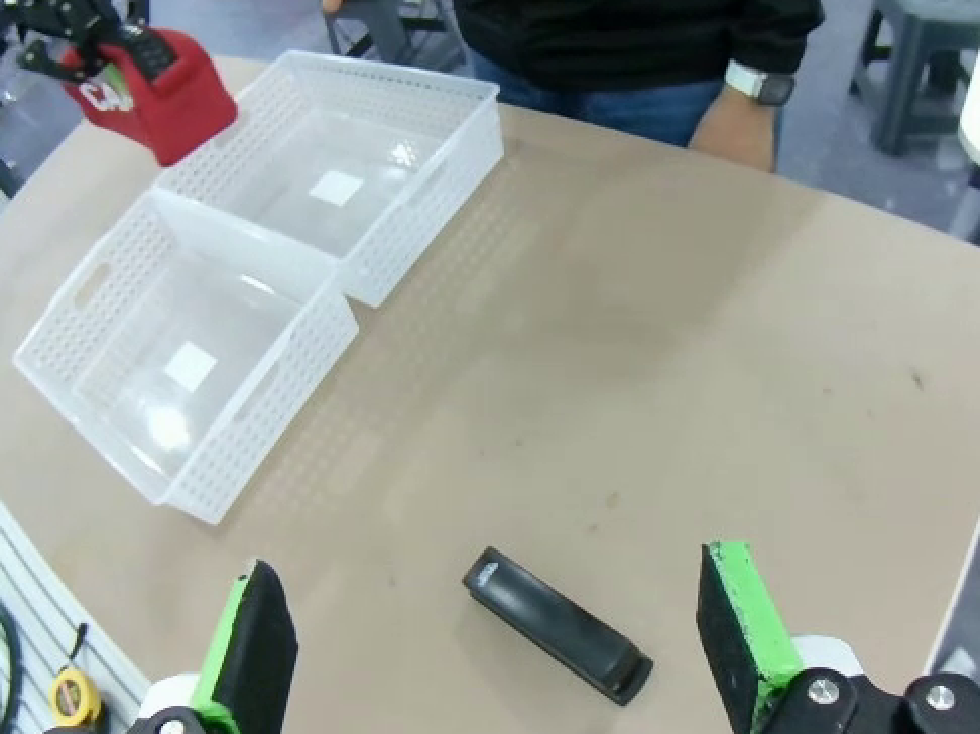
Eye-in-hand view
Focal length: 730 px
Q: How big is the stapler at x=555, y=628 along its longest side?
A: It's about 11.9 cm long.
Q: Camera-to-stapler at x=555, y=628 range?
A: The camera is 38.9 cm from the stapler at x=555, y=628.
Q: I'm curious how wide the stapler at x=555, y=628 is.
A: About 3.2 cm across.
